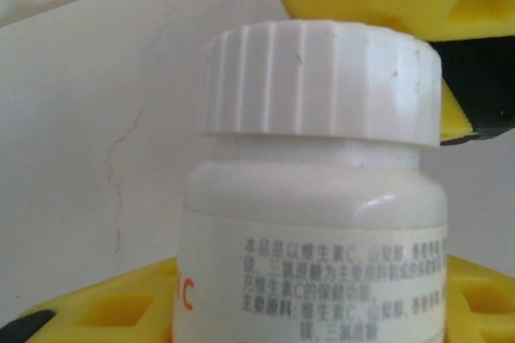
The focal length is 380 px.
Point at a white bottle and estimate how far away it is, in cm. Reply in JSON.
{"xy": [312, 255], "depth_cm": 4.6}
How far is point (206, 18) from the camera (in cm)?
51.8
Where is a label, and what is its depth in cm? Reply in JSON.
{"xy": [267, 290], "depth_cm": 4.6}
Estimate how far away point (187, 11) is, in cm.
52.4
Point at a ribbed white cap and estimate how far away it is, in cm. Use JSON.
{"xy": [295, 77], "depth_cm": 5.1}
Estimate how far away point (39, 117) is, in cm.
35.2
